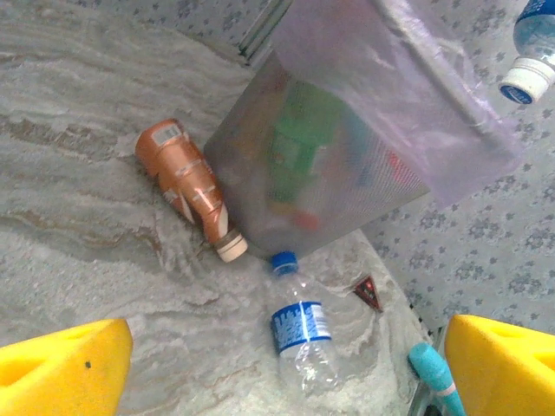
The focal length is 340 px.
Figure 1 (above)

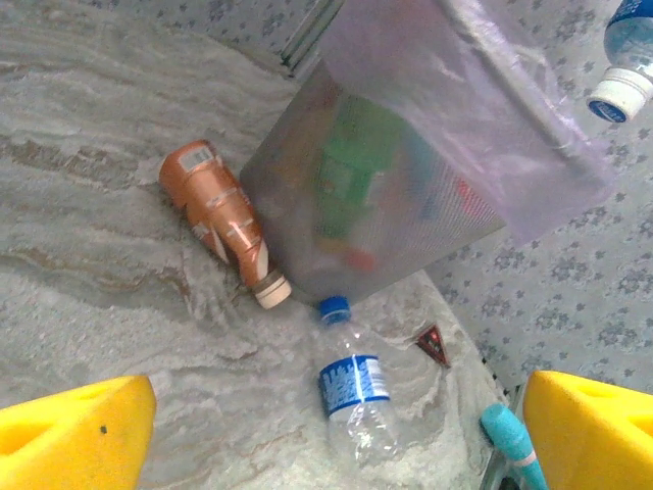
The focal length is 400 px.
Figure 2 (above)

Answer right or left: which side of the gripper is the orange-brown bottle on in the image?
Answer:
left
